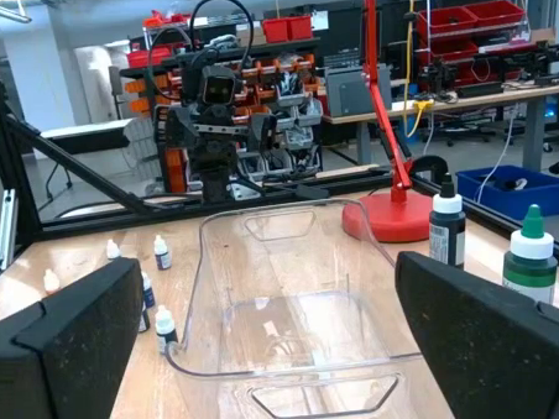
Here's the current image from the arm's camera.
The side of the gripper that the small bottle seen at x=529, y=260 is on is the right.
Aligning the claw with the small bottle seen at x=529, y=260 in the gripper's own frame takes 22.2 cm to the right and 9.8 cm down.
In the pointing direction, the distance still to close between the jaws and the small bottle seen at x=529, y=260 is 17.7 cm.
